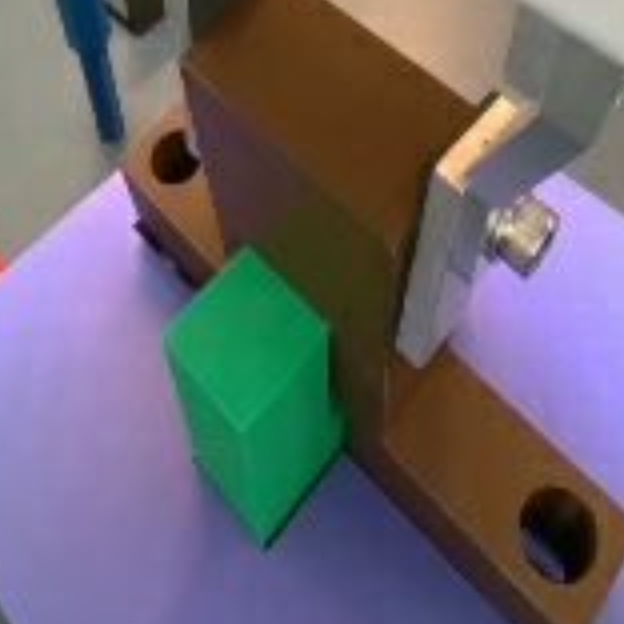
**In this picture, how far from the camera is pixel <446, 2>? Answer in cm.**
40.4

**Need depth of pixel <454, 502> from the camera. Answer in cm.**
17.5

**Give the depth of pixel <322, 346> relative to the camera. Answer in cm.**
15.4

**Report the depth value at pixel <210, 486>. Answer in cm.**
19.4

